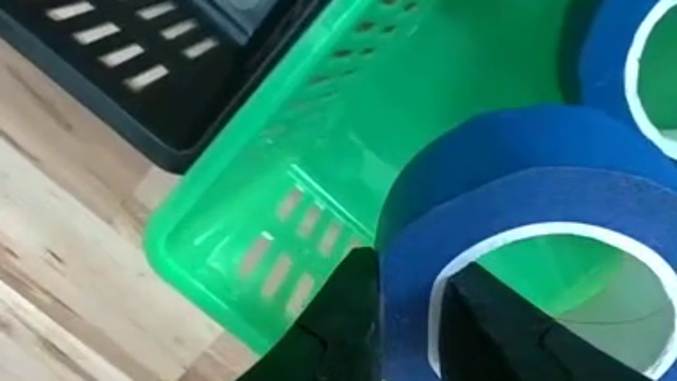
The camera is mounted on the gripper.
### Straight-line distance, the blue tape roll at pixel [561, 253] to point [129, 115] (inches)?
Straight line: 4.5 in.

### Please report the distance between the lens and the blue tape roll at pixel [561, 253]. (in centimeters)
About 15.6 cm from the camera.

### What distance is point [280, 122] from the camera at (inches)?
About 4.6 in from the camera.

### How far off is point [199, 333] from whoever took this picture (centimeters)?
Roughly 19.1 cm from the viewpoint.

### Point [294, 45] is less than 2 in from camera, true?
no

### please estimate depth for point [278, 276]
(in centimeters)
Its depth is about 13.2 cm.

